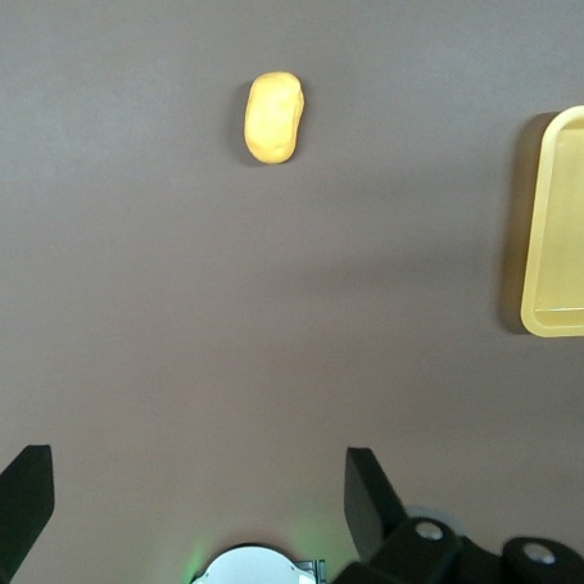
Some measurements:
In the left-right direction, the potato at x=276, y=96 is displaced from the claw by 5.6 cm to the right.
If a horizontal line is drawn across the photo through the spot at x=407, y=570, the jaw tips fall above it.
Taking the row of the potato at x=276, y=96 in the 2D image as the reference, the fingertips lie below it.
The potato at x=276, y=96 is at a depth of 50.2 cm.
